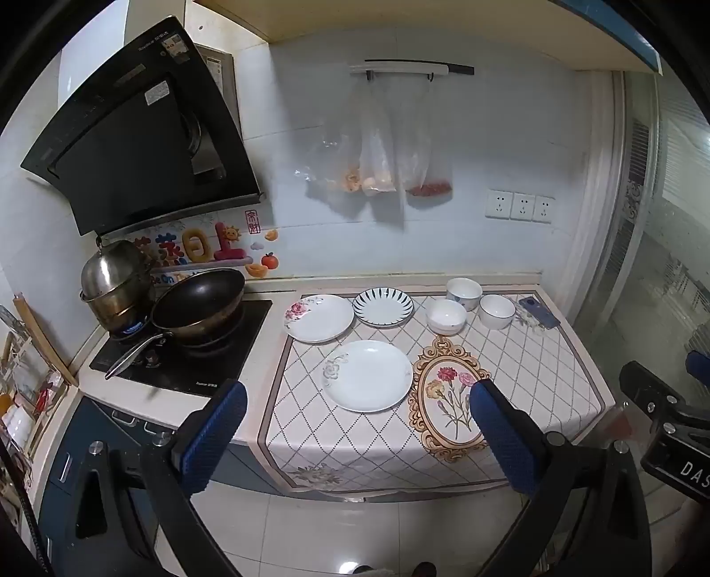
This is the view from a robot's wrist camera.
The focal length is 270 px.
(1) When shrinking the frame from the right edge only, which survives the crop longest, the phone or the black wok?
A. the phone
B. the black wok
Solution: B
(2) In this photo, which edge of the phone faces toward the black wok: right or left?
A. right
B. left
Solution: B
(3) If the goal is to get the patterned cloth at (533, 369) farther from the photo's vertical midline, should I tap its right or left side?
A. right
B. left
Solution: B
(4) To move the patterned cloth at (533, 369) away from the middle of the image, do I slide it right or left?
A. left
B. right
Solution: B
